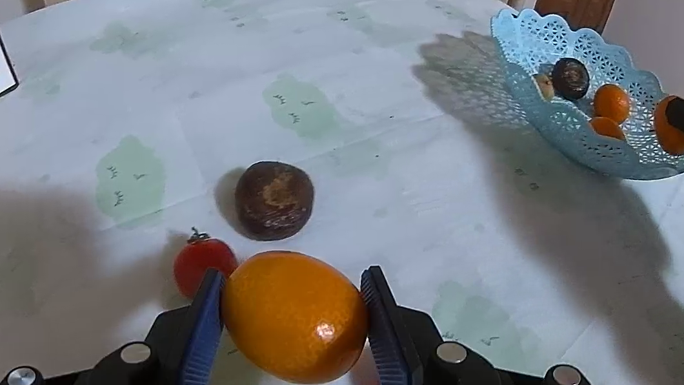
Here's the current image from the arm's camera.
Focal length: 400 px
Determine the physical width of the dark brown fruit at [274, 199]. 1.5 inches
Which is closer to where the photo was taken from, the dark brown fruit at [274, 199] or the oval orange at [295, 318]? the oval orange
